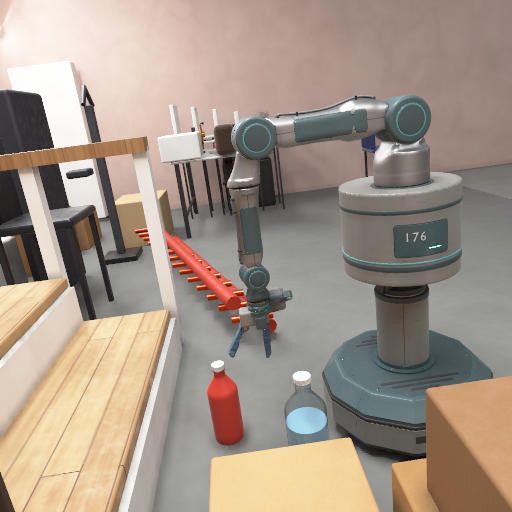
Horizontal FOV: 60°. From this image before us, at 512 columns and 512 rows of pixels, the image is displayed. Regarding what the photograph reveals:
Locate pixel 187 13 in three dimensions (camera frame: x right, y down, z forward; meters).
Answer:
(-0.788, -2.789, 5.100)

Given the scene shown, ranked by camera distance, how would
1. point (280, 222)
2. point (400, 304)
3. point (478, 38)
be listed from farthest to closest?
point (478, 38) > point (280, 222) > point (400, 304)

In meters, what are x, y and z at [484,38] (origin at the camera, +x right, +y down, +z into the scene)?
(2.779, -2.645, 5.393)

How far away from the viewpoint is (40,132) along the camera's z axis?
297.1cm

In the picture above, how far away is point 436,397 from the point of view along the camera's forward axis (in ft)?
2.395

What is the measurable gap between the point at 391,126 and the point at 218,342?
135.8 cm

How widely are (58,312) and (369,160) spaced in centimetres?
477.6

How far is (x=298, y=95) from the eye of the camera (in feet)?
17.860

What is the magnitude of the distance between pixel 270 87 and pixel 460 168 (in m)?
2.712

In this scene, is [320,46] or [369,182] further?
[320,46]

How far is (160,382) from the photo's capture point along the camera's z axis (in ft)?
5.159

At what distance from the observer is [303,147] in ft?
18.477

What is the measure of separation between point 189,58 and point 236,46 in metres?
0.573

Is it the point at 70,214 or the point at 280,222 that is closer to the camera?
the point at 70,214

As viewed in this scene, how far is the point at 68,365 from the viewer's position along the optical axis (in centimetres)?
165.5

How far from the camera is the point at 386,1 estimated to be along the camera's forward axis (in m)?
5.201

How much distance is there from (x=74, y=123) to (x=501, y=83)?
17.185ft

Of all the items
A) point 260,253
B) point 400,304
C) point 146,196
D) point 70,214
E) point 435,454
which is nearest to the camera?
point 435,454

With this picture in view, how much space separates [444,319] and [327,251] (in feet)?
4.223

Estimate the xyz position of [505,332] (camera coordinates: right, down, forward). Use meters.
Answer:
(1.072, 0.329, 1.905)

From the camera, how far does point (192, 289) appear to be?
2873 millimetres

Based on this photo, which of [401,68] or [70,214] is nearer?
[70,214]

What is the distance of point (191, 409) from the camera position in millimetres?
1668
